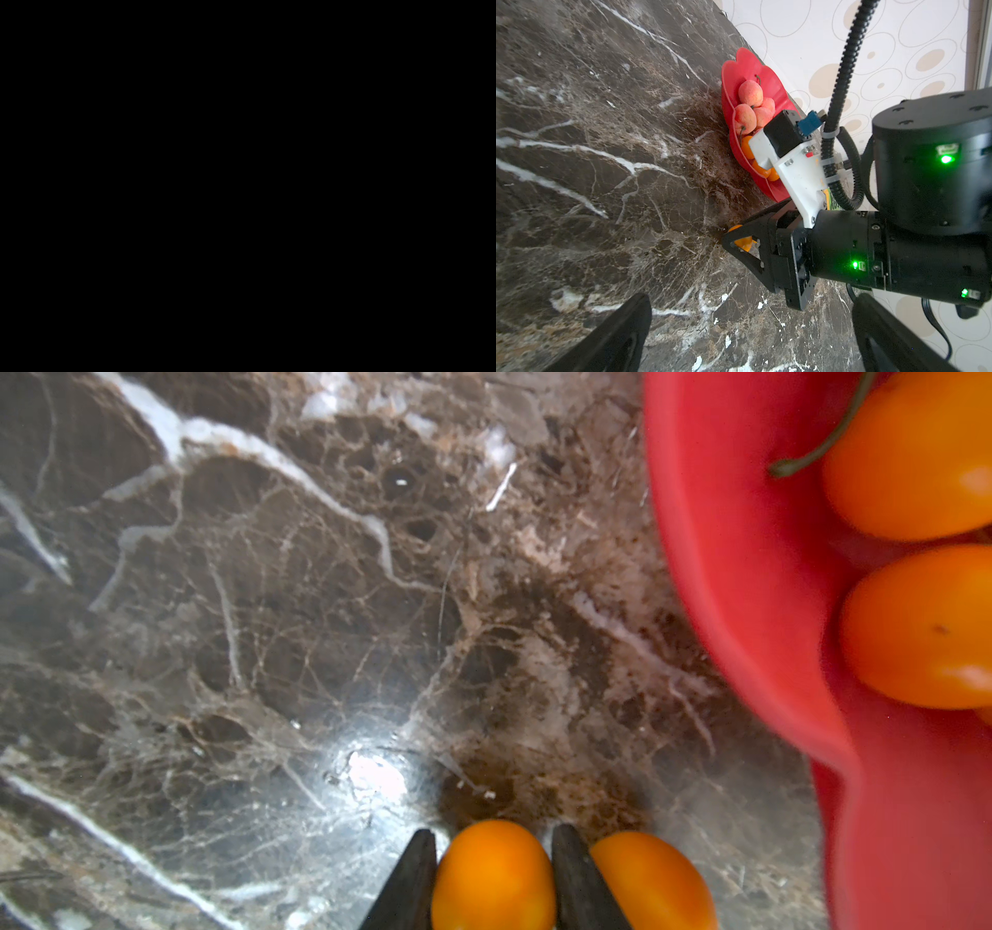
- Which way is the bowl at (733, 74) from the hand, and how far along each of the hand's axes? I need it in centimeters. No need to be exact.
- 2 centimeters to the left, 9 centimeters up and 27 centimeters forward
